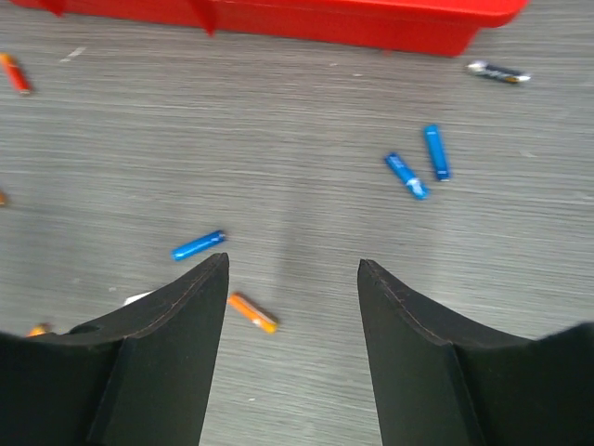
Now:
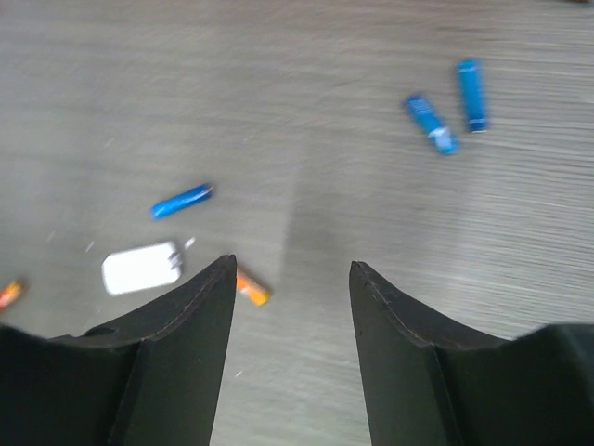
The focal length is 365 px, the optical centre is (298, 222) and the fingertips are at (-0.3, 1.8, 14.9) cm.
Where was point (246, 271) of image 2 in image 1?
[255, 304]
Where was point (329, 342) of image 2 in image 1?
[331, 364]
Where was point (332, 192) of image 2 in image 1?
[328, 233]
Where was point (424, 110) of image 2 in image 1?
[400, 164]
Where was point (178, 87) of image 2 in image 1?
[194, 149]
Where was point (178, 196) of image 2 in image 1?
[195, 241]
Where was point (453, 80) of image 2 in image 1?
[420, 140]
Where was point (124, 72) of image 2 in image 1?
[147, 137]
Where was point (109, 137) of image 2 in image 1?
[132, 191]
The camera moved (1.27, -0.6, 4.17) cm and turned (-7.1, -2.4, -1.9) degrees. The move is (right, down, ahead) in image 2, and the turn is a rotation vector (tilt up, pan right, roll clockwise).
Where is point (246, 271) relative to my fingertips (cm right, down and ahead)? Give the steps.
In image 1: (255, 304)
Lens distortion: small
With the camera's turn undone = (255, 304) rotated by (7.1, 2.4, 1.9) degrees = (269, 256)
Disparity in x = 269 − 246 = 23 px
Pixels from centre = 269 − 298 = -29 px
Depth = (focal length × move right − pixels from centre × move ahead) / disparity = (365 × 1.27 − (-29) × 4.17) / 23 = (463.55 − (-120.93)) / 23 = 584.48 / 23 = 25.4 cm
Right of the camera = (x − centre x) × depth / focal length = (246 − 298) × 25.4 / 365 = -3.6 cm
Down from the camera = (y − centre y) × depth / focal length = (271 − 222) × 25.4 / 365 = 3.4 cm
Offset = (right, down, depth) − fingertips = (-3.6, 3.4, 25.4) − (-0.3, 1.8, 14.9) = (-3.3, 1.6, 10.5) cm
Between the fingers? no
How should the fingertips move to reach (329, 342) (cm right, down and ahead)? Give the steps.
In image 1: (331, 364)
Lens distortion: small
With the camera's turn undone = (331, 364) rotated by (7.1, 2.4, 1.9) degrees = (341, 316)
Disparity in y = 316 − 342 = -26 px
Pixels from centre = 316 − 222 = 94 px
Depth = (focal length × move down − pixels from centre × move ahead) / disparity = (365 × (-0.6) − 94 × 4.17) / (-26) = (-219 − 391.98) / (-26) = -610.98 / (-26) = 23.5 cm
Right of the camera = (x − centre x) × depth / focal length = (329 − 298) × 23.5 / 365 = 2.0 cm
Down from the camera = (y − centre y) × depth / focal length = (342 − 222) × 23.5 / 365 = 7.7 cm
Offset = (right, down, depth) − fingertips = (2.0, 7.7, 23.5) − (-0.3, 1.8, 14.9) = (2.3, 5.9, 8.6) cm
Between the fingers? no
